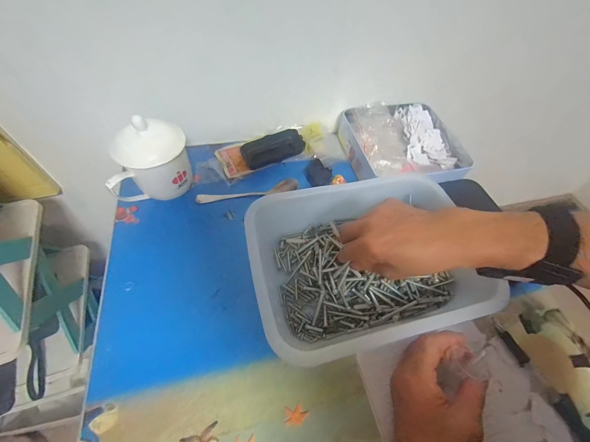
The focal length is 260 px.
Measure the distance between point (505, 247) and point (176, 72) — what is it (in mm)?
764

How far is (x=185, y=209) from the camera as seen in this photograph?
1.366 ft

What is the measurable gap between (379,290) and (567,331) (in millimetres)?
251

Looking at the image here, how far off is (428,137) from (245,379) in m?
0.50

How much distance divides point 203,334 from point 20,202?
40.1 centimetres

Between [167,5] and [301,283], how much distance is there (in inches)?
27.05

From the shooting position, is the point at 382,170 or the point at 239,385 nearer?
the point at 239,385

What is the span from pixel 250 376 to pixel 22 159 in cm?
49.4

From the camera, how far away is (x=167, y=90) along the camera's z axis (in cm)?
65.7

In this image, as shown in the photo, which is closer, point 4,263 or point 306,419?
point 306,419

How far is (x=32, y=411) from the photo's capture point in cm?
59.8

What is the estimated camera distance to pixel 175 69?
66.0 centimetres

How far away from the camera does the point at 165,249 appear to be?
376 mm

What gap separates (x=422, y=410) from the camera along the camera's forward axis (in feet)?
0.77

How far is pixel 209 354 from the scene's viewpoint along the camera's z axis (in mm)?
309

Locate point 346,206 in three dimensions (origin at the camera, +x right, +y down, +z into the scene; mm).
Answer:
(81, -22, 409)

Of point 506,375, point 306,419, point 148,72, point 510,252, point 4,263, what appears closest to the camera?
point 510,252

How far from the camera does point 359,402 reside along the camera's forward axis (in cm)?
29.3

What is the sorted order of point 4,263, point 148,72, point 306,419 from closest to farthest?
1. point 306,419
2. point 4,263
3. point 148,72

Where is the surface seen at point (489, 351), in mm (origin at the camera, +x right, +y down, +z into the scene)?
(242, 163, 327)

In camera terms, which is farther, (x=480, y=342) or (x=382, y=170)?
(x=382, y=170)

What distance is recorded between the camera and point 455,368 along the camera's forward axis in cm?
26.1

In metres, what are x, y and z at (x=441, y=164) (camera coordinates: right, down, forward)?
(0.272, -0.106, 0.487)
